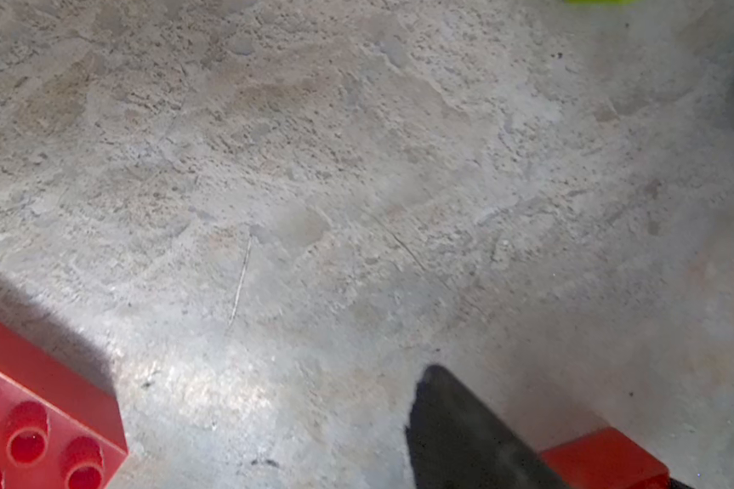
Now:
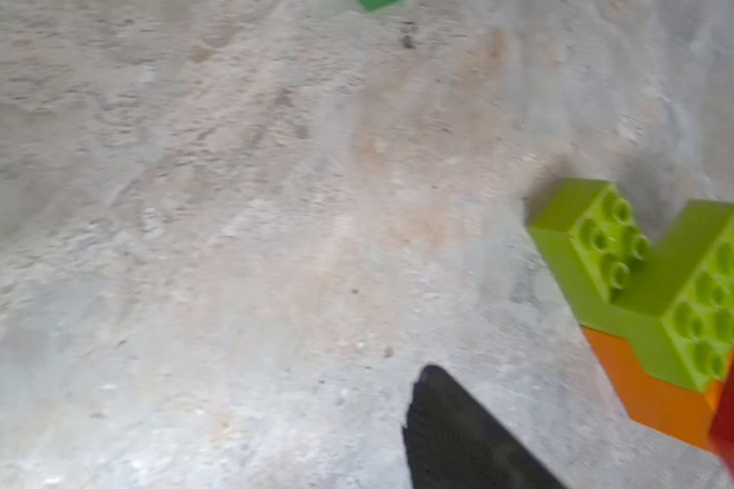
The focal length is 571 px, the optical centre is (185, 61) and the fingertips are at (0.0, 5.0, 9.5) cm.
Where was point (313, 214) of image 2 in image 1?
[629, 308]
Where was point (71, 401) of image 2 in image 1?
[381, 382]
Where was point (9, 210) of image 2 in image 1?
[399, 191]
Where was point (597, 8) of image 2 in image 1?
out of view
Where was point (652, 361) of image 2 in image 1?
out of view
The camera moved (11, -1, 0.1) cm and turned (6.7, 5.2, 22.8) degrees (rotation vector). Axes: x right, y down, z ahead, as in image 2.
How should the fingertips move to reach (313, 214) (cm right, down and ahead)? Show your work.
In image 1: (629, 308)
Lens distortion: small
Corrected for the turn = (629, 308) rotated by (-6.7, -5.2, -22.8) degrees = (637, 189)
Disparity in x = 637 - 313 = 324 px
Pixels from centre = 637 - 185 = 452 px
Depth = (focal length × move right - pixels from centre × move ahead) / disparity = (571 × 11 - 452 × 0.1) / 324 = (6281 - 45.2) / 324 = 6235.8 / 324 = 19.2 cm
Right of the camera ≈ 4.3 cm
Down from the camera ≈ 4.8 cm
Offset = (right, down, depth) - fingertips = (4.3, 4.8, 19.2) - (0.0, 5.0, 9.5) = (4.3, -0.2, 9.7) cm
Would closing now pinch that exact spot? no
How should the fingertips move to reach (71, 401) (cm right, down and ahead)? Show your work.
In image 1: (381, 382)
Lens distortion: small
Corrected for the turn = (381, 382) rotated by (-6.7, -5.2, -22.8) degrees = (461, 363)
Disparity in x = 461 - 71 = 390 px
Pixels from centre = 461 - 185 = 276 px
Depth = (focal length × move right - pixels from centre × move ahead) / disparity = (571 × 11 - 276 × 0.1) / 390 = (6281 - 27.6) / 390 = 6253.4 / 390 = 16.0 cm
Right of the camera ≈ -3.2 cm
Down from the camera ≈ 8.9 cm
Offset = (right, down, depth) - fingertips = (-3.2, 8.9, 16.0) - (0.0, 5.0, 9.5) = (-3.2, 3.9, 6.5) cm
Would closing now pinch that exact spot? no
